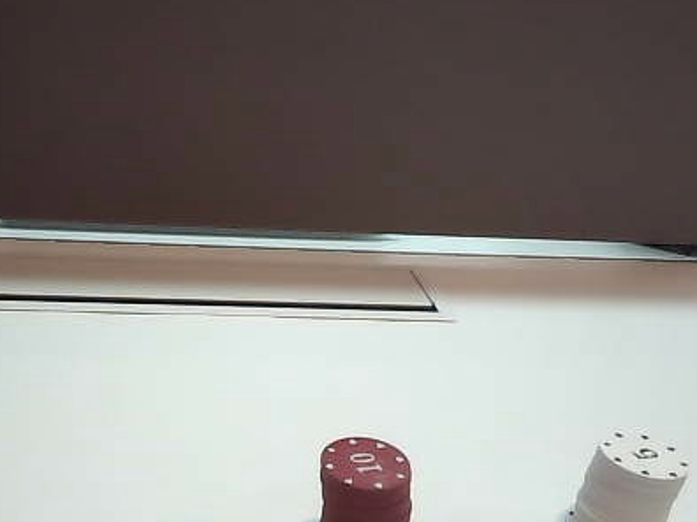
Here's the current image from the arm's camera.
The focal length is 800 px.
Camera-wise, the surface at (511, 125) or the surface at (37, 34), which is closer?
The surface at (37, 34).
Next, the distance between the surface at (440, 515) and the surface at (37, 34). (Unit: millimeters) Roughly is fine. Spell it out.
Four hundred seventy millimetres.
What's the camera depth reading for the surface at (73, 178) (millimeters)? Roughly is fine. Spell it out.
Six hundred sixty-one millimetres.
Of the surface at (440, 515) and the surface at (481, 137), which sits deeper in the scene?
The surface at (481, 137).
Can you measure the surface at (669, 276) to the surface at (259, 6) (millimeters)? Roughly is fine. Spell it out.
Four hundred forty millimetres.
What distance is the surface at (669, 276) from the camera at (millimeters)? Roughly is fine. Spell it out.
Seven hundred sixty-three millimetres.
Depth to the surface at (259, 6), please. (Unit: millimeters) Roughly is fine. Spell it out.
Six hundred thirty-six millimetres.
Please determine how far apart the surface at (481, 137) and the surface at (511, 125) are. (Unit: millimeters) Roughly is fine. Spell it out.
Twenty-seven millimetres.
